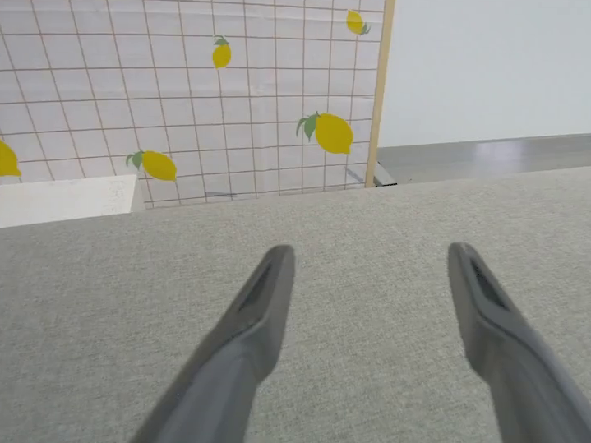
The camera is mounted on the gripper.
Of the spot at (547, 231) and the plain white board at (547, 39), nearest the camera position is the spot at (547, 231).
Along the camera's viewing axis, the spot at (548, 9) is 0.944 m out.
The distance from the camera to the lemon-print grid panel at (78, 72) is 0.676 m.
The white box at (53, 200) has a depth from the camera of 0.721 m.
Measured from the camera, the farther of the spot at (223, 163) and the spot at (229, 231) is the spot at (223, 163).
